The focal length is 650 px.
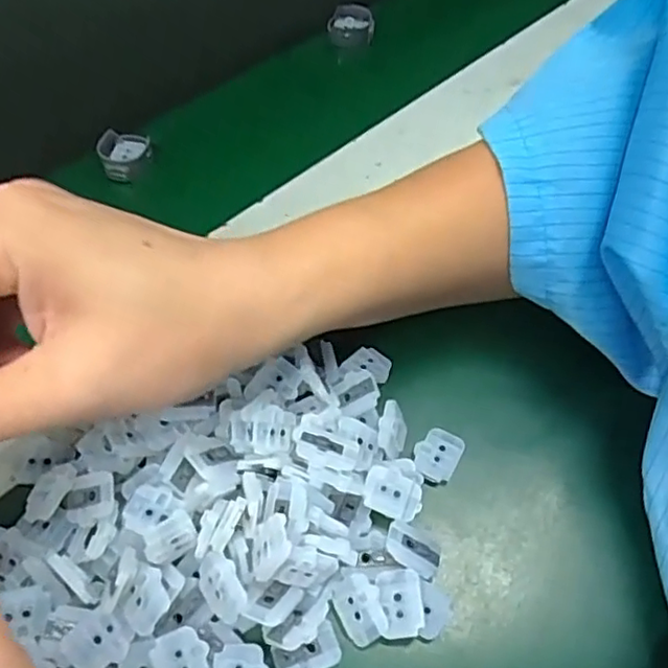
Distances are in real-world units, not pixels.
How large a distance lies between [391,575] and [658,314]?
5.07 inches

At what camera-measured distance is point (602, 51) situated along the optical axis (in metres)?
0.274

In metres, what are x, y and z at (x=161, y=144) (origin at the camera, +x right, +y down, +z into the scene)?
(-0.096, -0.105, 0.373)

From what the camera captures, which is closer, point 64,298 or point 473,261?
point 64,298

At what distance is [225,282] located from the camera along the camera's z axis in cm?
19.4

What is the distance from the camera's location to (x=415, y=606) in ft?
0.710

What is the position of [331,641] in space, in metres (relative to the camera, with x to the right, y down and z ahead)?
(-0.001, 0.103, 0.216)

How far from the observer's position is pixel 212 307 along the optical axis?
188mm

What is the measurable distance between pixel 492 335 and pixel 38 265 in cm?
18.4

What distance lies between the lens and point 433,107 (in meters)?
0.373

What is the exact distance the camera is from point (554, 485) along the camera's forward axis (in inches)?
10.78

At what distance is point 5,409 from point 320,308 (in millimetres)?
93

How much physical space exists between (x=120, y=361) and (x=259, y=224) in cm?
16.5

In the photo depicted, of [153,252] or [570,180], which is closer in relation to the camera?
[153,252]

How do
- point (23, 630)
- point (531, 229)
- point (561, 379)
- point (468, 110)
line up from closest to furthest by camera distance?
point (23, 630) < point (531, 229) < point (561, 379) < point (468, 110)

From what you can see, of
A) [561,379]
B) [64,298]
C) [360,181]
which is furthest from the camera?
[360,181]

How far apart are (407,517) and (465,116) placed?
243 mm

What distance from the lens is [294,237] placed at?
217mm

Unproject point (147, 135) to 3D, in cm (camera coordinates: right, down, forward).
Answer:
(-10.1, -10.8, 36.6)

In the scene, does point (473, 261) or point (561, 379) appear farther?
point (561, 379)

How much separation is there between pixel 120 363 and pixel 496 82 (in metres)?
0.304

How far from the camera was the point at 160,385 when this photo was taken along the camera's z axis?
18.5cm

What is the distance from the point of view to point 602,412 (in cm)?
28.0
